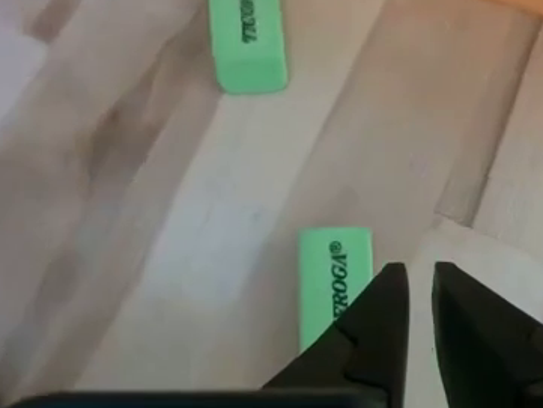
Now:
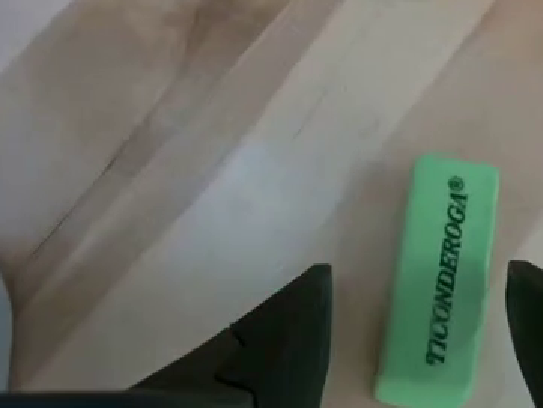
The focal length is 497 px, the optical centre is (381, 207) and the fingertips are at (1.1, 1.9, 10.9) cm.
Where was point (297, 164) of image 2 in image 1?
[202, 259]
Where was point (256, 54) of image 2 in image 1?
[150, 169]
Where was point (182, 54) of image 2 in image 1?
[86, 182]
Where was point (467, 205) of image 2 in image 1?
[347, 262]
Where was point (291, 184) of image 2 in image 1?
[200, 276]
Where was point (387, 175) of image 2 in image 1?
[278, 253]
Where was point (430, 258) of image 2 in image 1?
[324, 314]
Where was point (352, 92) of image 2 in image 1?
[238, 186]
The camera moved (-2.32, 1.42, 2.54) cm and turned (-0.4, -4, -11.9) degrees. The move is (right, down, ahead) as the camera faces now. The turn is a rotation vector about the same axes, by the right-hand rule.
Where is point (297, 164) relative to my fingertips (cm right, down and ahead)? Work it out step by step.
In image 1: (202, 259)
Lens distortion: small
Corrected for the turn = (202, 259) rotated by (0.4, 4, 11.9) degrees = (234, 221)
Disparity in x = 234 - 297 = -63 px
Pixels from centre = 234 - 381 = -147 px
Depth = (focal length × move right - pixels from centre × move ahead) / disparity = (497 × (-2.32) - (-147) × 2.54) / (-63) = (-1153.04 - (-373.38)) / (-63) = -779.66 / (-63) = 12.4 cm
Right of the camera = (x - centre x) × depth / focal length = (297 - 381) × 12.4 / 497 = -2.1 cm
Down from the camera = (y - centre y) × depth / focal length = (164 - 207) × 12.4 / 497 = -1.1 cm
From the fingertips = (right, down, depth) - fingertips = (-2.1, -1.1, 12.4) - (1.1, 1.9, 10.9) = (-3.2, -3.0, 1.5) cm
Between the fingers? no
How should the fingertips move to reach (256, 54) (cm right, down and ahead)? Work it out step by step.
In image 1: (150, 169)
Lens distortion: small
Corrected for the turn = (150, 169) rotated by (0.4, 4, 11.9) degrees = (203, 125)
Disparity in y = 125 - 54 = 71 px
Pixels from centre = 125 - 207 = -82 px
Depth = (focal length × move down - pixels from centre × move ahead) / disparity = (497 × 1.42 - (-82) × 2.54) / 71 = (705.74 - (-208.28)) / 71 = 914.02 / 71 = 12.9 cm
Right of the camera = (x - centre x) × depth / focal length = (256 - 381) × 12.9 / 497 = -3.2 cm
Down from the camera = (y - centre y) × depth / focal length = (54 - 207) × 12.9 / 497 = -4.0 cm
From the fingertips = (right, down, depth) - fingertips = (-3.2, -4.0, 12.9) - (1.1, 1.9, 10.9) = (-4.3, -5.9, 2.0) cm
Between the fingers? no
